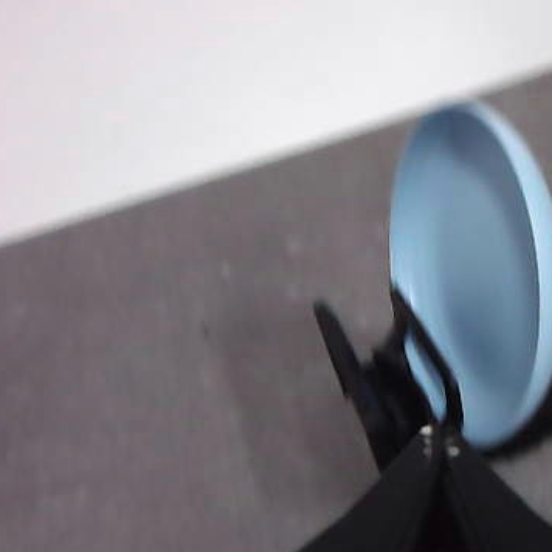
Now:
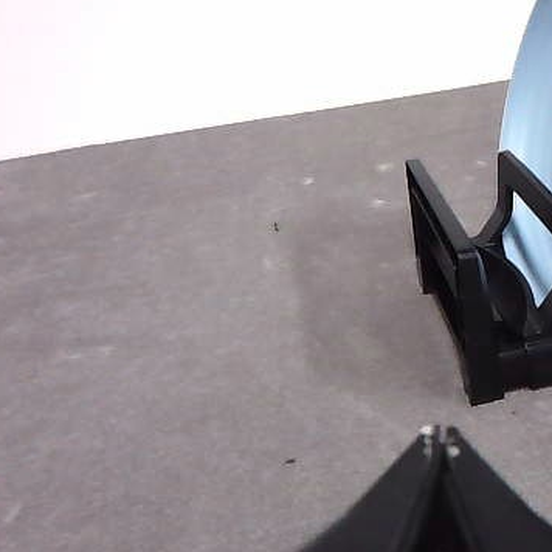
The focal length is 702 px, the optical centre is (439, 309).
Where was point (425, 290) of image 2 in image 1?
[345, 396]
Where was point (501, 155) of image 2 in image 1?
[393, 287]
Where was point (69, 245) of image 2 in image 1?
[18, 374]
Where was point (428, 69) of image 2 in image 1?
[321, 119]
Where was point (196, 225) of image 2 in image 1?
[132, 337]
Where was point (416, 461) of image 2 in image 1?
on the gripper
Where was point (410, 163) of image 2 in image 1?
[316, 300]
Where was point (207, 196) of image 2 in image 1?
[135, 298]
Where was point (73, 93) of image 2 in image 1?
out of view
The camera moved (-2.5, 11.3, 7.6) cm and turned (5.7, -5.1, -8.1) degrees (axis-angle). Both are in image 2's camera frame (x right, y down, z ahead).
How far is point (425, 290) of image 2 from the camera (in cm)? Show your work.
In image 1: (345, 396)
Lens distortion: small
Without the rotation = (345, 396) rotated by (-5.7, 5.1, 8.1) degrees = (391, 457)
Disparity in y = 457 − 290 = 167 px
Pixels from centre = 457 − 309 = 148 px
Depth = (focal length × move down − pixels from centre × move ahead) ÷ disparity = (702 × 11.3 − 148 × 7.6) ÷ 167 = (7932.6 − 1124.8) ÷ 167 = 6807.8 ÷ 167 = 40.8 cm
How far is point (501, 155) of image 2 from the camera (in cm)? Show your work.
In image 1: (393, 287)
Lens distortion: small
Without the rotation = (393, 287) rotated by (-5.7, 5.1, 8.1) degrees = (454, 355)
Disparity in y = 355 − 155 = 200 px
Pixels from centre = 355 − 309 = 46 px
Depth = (focal length × move down − pixels from centre × move ahead) ÷ disparity = (702 × 11.3 − 46 × 7.6) ÷ 200 = (7932.6 − 349.6) ÷ 200 = 7583 ÷ 200 = 37.9 cm
